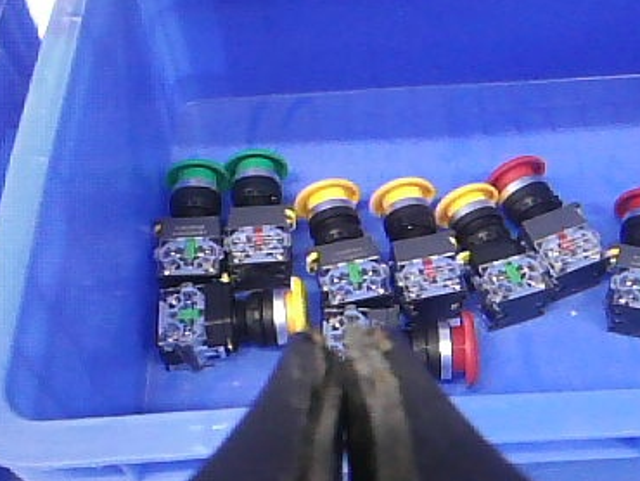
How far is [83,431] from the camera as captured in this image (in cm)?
25.9

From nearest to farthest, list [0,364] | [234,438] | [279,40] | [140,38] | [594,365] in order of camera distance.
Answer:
1. [234,438]
2. [0,364]
3. [594,365]
4. [140,38]
5. [279,40]

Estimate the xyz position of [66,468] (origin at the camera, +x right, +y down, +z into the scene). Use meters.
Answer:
(-0.074, 0.066, 0.255)

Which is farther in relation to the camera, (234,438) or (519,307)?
(519,307)

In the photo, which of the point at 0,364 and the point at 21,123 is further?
the point at 21,123

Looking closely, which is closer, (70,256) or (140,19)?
(70,256)

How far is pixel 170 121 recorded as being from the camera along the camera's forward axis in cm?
53.6

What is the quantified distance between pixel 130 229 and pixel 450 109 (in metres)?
0.229

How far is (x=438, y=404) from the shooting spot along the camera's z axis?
0.322 ft

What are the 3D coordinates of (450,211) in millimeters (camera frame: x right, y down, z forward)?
(72, -16, 468)

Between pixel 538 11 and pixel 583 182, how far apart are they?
108mm

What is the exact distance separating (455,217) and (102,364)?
0.204m

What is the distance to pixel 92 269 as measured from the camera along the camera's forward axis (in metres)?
0.363

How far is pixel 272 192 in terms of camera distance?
47.7 centimetres

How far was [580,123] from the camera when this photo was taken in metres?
0.534

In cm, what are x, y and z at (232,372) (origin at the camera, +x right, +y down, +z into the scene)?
(-4.5, 6.8, 44.0)

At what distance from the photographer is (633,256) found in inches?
17.19

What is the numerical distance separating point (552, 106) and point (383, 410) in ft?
1.579

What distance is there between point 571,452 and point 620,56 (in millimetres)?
350

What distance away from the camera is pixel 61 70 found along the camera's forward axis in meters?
0.355

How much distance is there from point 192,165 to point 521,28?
22.1cm

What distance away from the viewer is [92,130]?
0.376 meters

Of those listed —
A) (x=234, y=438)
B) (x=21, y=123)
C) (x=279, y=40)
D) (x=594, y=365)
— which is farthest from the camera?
(x=279, y=40)
